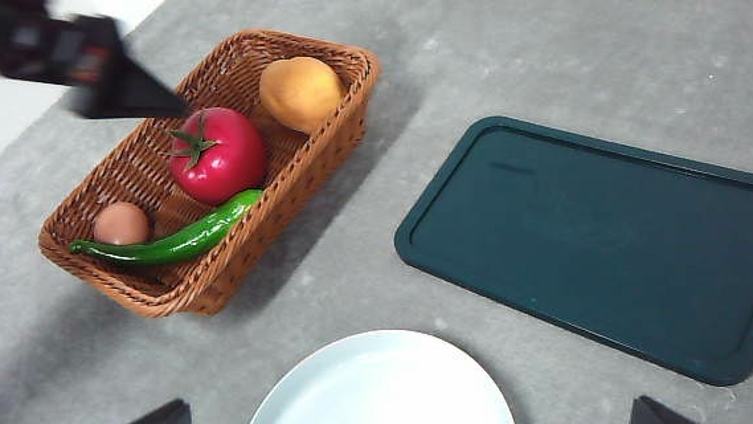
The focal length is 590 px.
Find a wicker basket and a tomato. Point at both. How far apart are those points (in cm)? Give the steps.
Wicker basket: pixel (132, 175), depth ≈ 54.9 cm
Tomato: pixel (219, 153), depth ≈ 49.5 cm
Offset across the image ≈ 9.6 cm
Depth offset = 54.9 - 49.5 = 5.4 cm
Distance = √(offset across the image² + depth offset²) = √(9.6² + 5.4²) = 11.0 cm
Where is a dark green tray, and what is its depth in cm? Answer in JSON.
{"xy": [662, 256], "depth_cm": 41.4}
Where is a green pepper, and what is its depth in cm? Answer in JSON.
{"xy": [195, 239], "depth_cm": 49.0}
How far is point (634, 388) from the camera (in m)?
0.37
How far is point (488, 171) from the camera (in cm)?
49.7
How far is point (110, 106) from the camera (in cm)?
37.7
